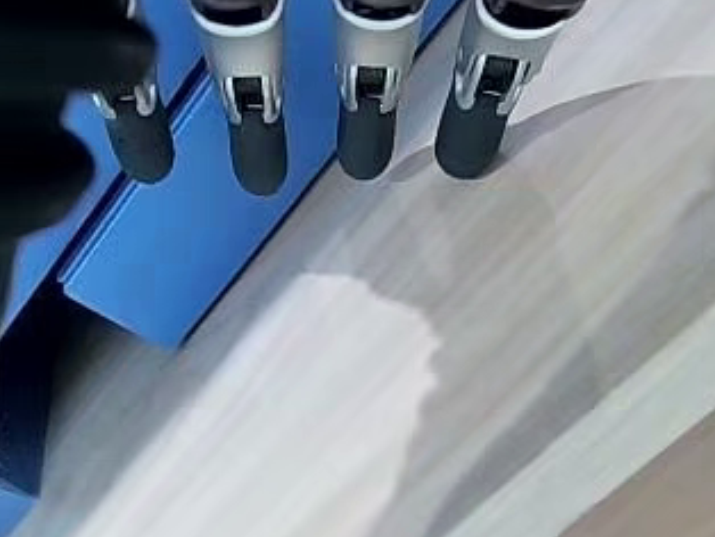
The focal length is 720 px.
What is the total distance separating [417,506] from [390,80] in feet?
0.270

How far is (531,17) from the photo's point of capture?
0.120 meters

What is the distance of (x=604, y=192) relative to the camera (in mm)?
138

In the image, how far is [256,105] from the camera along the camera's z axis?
153 mm

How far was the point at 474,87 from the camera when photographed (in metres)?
0.138

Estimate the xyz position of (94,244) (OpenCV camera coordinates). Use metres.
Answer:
(-0.071, -0.007, 0.187)

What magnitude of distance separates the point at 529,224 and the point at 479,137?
0.064 ft

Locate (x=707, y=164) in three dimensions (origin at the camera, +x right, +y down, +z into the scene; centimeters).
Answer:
(5.2, -1.5, 12.2)

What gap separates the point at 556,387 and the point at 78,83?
92mm

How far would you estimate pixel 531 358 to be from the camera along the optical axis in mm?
128

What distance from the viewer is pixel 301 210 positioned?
0.213m

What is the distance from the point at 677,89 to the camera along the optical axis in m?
0.138

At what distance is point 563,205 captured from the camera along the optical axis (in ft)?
0.475

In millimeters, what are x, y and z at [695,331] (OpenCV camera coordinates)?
(47, 9, 112)

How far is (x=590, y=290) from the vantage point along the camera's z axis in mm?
129
